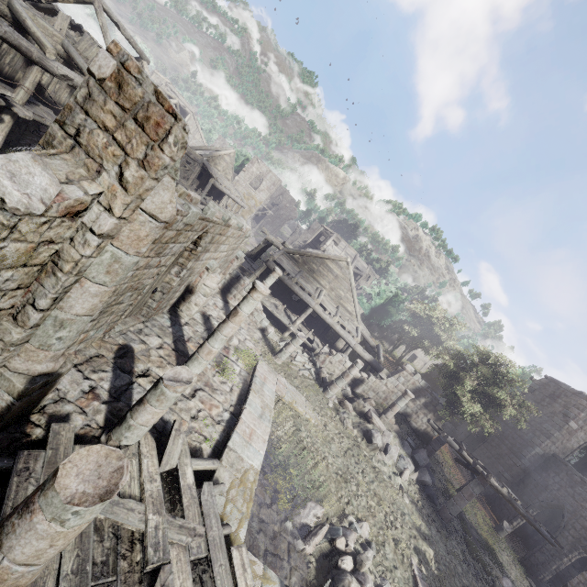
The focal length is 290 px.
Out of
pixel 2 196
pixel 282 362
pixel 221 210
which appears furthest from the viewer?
pixel 282 362

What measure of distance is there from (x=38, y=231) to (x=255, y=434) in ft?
26.8

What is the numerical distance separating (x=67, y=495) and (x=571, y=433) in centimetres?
2961

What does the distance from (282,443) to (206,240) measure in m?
7.96

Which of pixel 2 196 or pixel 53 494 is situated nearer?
pixel 53 494

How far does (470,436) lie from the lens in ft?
85.7

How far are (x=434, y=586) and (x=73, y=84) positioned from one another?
2469 centimetres

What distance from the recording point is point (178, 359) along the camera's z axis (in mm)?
10109

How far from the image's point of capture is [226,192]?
110ft

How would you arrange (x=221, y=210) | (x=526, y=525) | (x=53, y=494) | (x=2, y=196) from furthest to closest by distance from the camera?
(x=526, y=525)
(x=221, y=210)
(x=2, y=196)
(x=53, y=494)

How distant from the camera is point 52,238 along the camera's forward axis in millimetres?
3678

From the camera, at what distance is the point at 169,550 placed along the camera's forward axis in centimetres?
501

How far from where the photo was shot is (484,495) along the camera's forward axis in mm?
21812

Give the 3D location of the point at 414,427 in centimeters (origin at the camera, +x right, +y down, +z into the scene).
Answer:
(816, 909, 1986)

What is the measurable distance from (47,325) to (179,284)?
6563mm

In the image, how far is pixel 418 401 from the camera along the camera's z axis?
1967 centimetres

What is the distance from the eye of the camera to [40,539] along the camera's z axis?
2.20 meters

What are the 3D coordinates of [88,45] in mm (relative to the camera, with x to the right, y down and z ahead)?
(-10515, -12726, 15055)

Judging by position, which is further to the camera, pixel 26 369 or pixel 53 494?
pixel 26 369

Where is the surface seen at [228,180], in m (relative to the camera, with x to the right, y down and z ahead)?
(-8.26, -14.47, 37.50)

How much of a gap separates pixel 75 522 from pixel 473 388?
68.2 feet

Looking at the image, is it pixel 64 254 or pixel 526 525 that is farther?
pixel 526 525

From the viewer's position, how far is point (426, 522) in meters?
12.9
